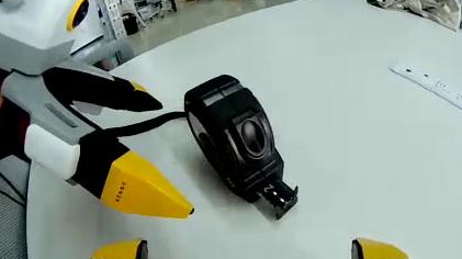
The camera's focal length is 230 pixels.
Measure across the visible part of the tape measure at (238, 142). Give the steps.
Real size ~ 10.6 cm
Edges: (207, 80), (267, 201)
Size in pixels = sqrt((267 - 207)**2 + (201 - 80)**2) = 135 px
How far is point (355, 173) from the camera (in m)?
0.198
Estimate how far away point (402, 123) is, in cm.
23.6
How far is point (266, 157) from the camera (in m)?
0.171
